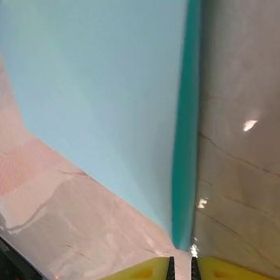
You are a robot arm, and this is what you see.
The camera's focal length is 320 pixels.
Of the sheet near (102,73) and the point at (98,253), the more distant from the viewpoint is the point at (98,253).
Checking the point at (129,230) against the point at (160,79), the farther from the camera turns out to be the point at (129,230).
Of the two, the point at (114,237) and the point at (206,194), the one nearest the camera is the point at (206,194).
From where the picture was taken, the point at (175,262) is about 10.4 cm away.
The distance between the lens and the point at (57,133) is 12.3 cm.
